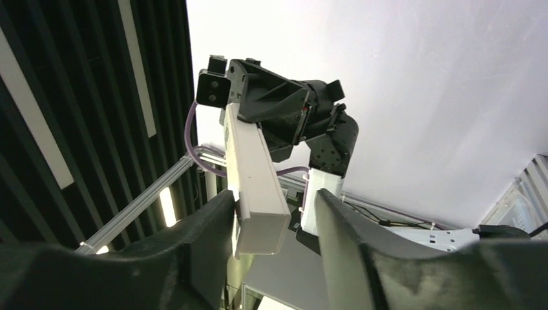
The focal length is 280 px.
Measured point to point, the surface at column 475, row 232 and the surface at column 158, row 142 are 93.0 inches apart.
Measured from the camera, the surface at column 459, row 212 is 30.6 inches away.
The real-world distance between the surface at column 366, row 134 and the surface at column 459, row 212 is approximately 13.8 inches.
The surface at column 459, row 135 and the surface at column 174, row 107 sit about 87.9 inches from each other.
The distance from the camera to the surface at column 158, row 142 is 93.9 inches.
